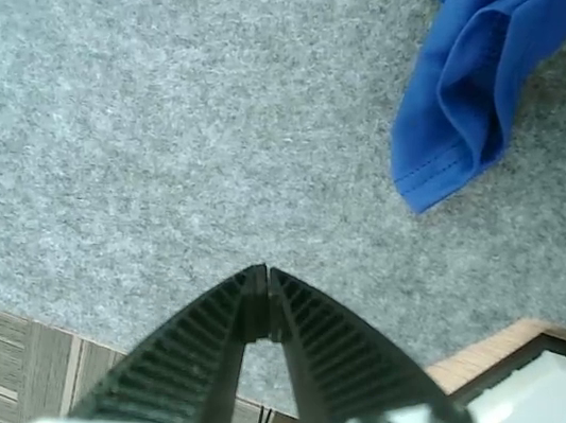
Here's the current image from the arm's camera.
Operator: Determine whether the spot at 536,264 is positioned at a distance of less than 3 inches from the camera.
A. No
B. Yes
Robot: A
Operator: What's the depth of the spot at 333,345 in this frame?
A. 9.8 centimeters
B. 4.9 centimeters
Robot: A
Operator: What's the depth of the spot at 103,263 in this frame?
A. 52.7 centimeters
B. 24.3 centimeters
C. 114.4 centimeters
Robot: B
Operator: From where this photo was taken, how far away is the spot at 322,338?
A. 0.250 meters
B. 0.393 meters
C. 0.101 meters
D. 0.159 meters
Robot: C
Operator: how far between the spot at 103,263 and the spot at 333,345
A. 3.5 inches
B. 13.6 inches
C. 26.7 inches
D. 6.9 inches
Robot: D
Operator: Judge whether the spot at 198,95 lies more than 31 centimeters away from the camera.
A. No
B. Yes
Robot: A
